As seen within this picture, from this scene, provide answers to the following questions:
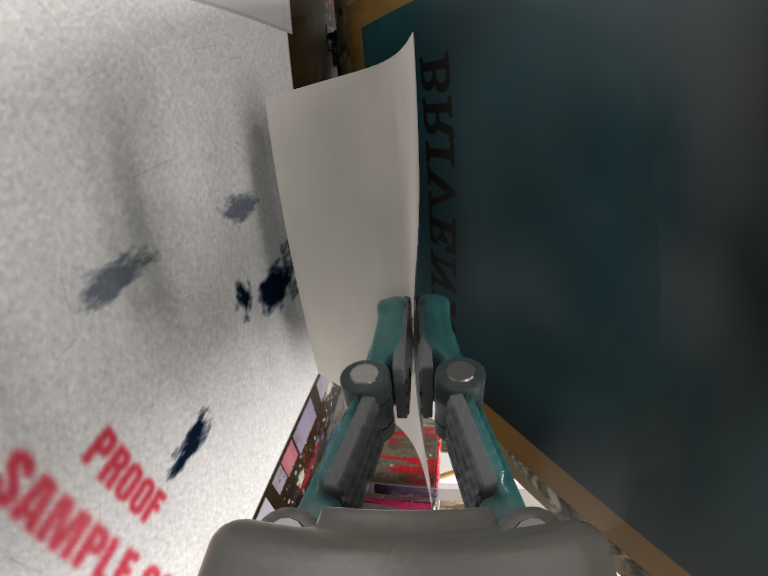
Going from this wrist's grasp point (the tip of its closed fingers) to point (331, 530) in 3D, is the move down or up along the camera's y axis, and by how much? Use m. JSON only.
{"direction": "down", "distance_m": 0.022}

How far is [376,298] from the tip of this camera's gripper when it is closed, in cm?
5.7

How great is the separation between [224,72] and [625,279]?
273mm

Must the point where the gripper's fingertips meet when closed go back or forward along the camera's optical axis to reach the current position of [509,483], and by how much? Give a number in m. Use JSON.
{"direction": "back", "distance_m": 0.064}

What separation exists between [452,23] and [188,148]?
0.652ft

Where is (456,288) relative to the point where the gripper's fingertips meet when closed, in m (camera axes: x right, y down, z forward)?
(0.053, -0.020, 0.176)

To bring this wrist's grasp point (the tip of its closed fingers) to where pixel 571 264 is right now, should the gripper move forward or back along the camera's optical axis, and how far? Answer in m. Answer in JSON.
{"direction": "forward", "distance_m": 0.058}

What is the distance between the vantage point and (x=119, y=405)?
11.9cm

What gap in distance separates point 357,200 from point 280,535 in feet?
0.483

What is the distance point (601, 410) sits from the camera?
0.194m

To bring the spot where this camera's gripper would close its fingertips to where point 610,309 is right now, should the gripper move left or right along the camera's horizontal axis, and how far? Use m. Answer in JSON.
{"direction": "right", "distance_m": 0.119}

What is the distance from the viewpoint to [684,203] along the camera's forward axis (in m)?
0.118

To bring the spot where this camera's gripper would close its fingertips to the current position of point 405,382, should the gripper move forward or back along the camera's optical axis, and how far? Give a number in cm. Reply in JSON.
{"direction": "back", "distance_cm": 2.7}

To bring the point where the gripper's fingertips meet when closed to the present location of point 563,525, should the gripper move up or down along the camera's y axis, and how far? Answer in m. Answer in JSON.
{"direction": "down", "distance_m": 0.019}

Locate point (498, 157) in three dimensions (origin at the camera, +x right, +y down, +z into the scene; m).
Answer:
(0.077, -0.088, 0.218)

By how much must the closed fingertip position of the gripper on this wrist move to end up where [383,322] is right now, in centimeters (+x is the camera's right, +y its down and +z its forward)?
(-1.2, -0.8, -0.9)

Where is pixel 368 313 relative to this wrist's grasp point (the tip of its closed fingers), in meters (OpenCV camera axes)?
(-0.021, -0.006, 0.065)

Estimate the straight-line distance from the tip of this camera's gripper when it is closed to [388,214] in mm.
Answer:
56

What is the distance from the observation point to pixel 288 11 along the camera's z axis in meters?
0.252

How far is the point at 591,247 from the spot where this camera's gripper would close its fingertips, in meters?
0.122
